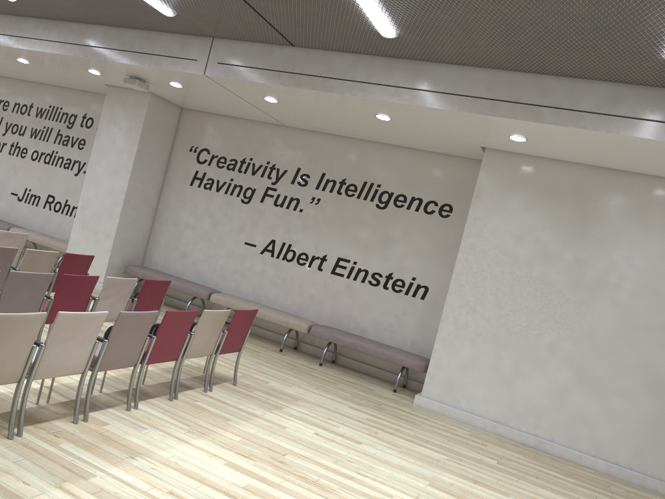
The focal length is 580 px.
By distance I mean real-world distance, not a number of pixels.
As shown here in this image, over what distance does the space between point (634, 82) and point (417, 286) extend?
411 cm

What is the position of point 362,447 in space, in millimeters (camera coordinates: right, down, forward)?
(285, 1863, 5441)

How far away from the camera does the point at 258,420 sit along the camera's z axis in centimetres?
545

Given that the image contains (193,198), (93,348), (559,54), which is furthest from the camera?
(193,198)

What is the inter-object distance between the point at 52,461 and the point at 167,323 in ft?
5.00

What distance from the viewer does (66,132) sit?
11.7 meters

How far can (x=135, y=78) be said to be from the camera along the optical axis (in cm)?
881

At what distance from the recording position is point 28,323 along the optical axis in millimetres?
3669

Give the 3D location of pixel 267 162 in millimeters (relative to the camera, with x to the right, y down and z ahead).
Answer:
(-1100, -1496, 9803)

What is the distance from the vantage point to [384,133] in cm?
825

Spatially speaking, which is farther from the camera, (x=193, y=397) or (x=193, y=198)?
(x=193, y=198)

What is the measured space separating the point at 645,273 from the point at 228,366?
5091mm

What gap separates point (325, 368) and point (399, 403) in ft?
4.52

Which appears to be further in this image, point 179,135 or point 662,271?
point 179,135

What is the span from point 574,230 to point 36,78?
34.3 feet

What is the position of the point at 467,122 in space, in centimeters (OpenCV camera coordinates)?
(153, -145, 653)

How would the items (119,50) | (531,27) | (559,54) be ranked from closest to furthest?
(531,27)
(559,54)
(119,50)

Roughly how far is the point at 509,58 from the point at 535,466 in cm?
430

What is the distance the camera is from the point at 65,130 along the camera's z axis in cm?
1169

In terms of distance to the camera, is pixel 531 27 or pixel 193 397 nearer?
pixel 531 27

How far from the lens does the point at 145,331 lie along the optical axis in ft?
15.6

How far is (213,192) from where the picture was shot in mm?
10173

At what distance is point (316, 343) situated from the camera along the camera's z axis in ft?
30.1
